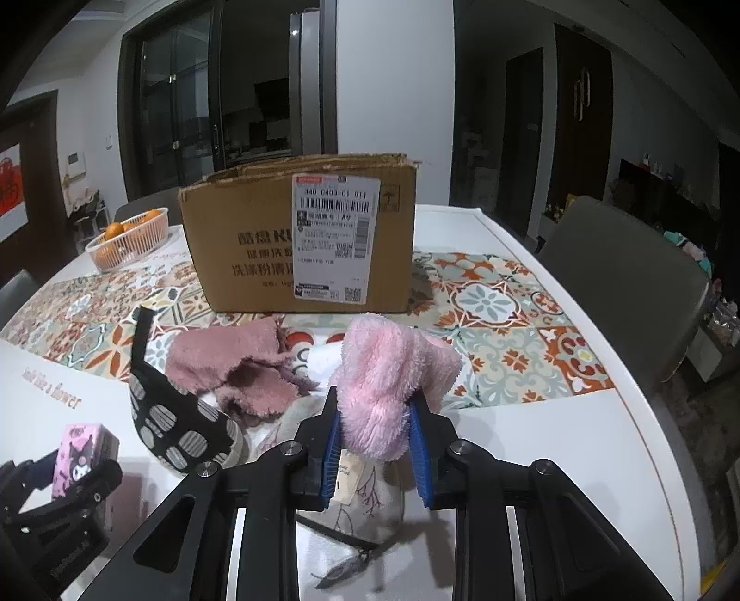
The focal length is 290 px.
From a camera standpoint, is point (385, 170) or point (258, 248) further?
point (258, 248)

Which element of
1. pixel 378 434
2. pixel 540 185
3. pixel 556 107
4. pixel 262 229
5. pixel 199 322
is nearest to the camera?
pixel 378 434

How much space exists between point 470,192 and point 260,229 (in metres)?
3.482

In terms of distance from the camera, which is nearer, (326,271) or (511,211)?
(326,271)

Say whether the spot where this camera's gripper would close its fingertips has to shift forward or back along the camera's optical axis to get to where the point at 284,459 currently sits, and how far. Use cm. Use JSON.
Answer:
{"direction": "back", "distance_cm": 5.8}

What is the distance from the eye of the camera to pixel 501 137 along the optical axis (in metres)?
2.692

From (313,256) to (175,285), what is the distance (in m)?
0.273

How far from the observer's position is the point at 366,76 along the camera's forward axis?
3.311 feet

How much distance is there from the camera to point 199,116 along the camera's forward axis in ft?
3.797

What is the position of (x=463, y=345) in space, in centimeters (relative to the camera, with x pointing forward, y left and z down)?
(25.6, -8.3, 2.5)

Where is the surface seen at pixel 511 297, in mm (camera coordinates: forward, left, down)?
(324, -169, -27)

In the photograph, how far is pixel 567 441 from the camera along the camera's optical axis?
6.49 inches

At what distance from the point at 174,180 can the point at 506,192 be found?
328.8 cm

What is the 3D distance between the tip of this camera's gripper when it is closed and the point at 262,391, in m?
0.106

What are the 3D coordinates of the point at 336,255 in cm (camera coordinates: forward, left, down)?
(25.2, 3.4, -5.7)

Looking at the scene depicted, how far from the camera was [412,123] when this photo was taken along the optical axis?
3.798 feet

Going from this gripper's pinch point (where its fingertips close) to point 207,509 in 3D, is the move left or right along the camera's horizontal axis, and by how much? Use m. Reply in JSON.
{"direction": "left", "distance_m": 0.041}

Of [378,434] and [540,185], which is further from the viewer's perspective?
[540,185]

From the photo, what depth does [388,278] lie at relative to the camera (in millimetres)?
267

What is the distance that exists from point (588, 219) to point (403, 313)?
391mm

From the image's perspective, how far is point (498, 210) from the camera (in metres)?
3.105

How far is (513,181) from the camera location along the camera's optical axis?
2639 mm

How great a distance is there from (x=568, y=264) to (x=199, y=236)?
21.23 inches

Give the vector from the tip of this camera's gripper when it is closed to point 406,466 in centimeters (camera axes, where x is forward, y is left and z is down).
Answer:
(3.3, -1.9, 5.7)

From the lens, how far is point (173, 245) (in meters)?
0.518

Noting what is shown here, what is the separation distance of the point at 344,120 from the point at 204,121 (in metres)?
0.942

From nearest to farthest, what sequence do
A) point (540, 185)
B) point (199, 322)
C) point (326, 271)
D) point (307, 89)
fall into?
point (326, 271) → point (199, 322) → point (307, 89) → point (540, 185)
